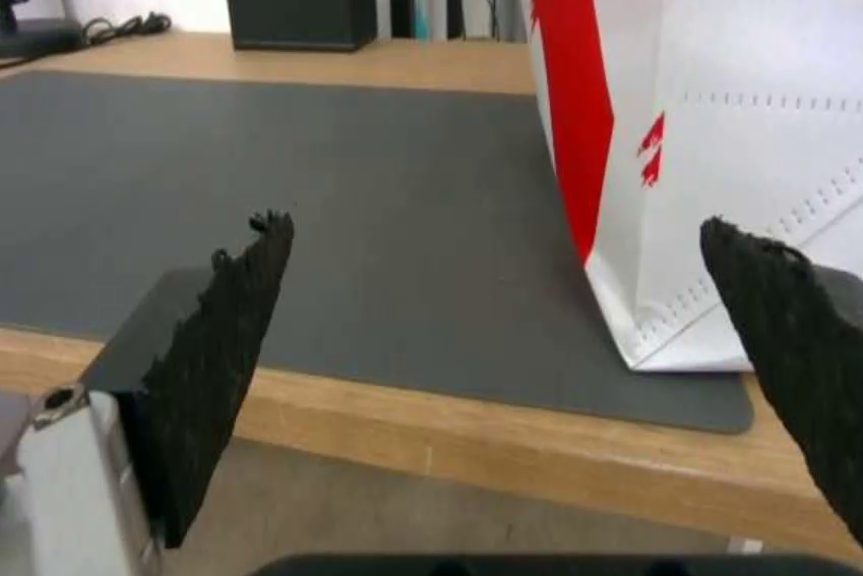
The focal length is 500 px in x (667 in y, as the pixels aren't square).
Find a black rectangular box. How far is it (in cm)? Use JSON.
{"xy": [288, 3], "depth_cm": 74.0}
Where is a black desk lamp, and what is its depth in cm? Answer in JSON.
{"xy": [13, 39], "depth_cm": 73.7}
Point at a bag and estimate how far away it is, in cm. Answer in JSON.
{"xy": [738, 18], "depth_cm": 18.7}
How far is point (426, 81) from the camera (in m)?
0.619
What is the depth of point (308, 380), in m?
0.236
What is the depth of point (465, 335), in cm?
25.6
